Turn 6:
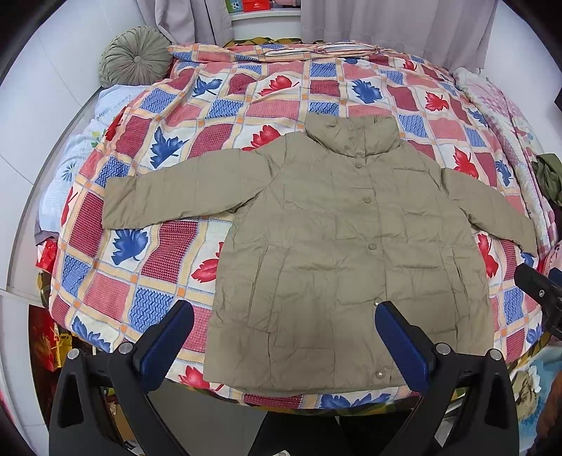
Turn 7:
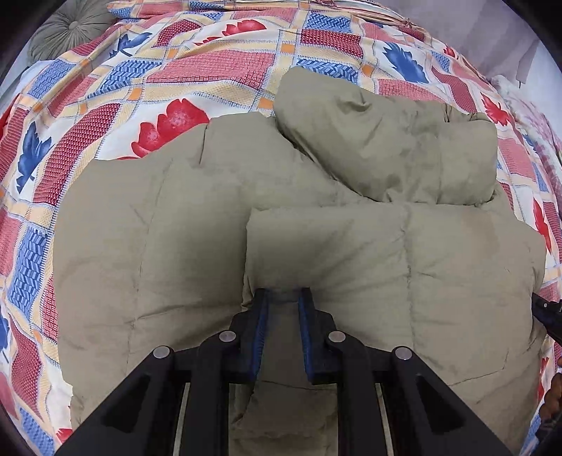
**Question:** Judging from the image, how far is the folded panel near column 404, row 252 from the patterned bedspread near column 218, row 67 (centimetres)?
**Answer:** 26.9 cm.

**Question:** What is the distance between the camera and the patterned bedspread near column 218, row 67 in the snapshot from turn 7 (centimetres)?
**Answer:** 18.9 cm.

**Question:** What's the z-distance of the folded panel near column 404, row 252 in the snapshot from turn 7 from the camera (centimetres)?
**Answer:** 10.6 cm.

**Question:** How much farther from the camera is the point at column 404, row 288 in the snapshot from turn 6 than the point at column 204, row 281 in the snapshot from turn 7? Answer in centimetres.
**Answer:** 22.7 cm.

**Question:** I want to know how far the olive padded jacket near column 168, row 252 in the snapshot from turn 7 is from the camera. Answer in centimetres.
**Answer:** 10.0 cm.

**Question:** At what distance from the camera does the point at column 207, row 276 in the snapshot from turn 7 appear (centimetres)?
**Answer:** 10.3 cm.

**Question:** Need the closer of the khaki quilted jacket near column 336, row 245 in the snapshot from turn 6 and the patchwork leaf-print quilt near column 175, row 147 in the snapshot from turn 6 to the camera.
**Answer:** The khaki quilted jacket.

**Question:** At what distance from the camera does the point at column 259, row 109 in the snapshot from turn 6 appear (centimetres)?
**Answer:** 52.5 cm.

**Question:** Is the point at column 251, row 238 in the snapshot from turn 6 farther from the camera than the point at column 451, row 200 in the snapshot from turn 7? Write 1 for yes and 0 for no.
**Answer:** 1

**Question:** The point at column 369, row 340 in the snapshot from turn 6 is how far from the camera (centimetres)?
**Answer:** 28.9 cm.

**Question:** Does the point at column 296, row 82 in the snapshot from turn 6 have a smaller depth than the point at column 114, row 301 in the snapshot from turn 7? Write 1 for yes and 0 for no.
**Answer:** 0

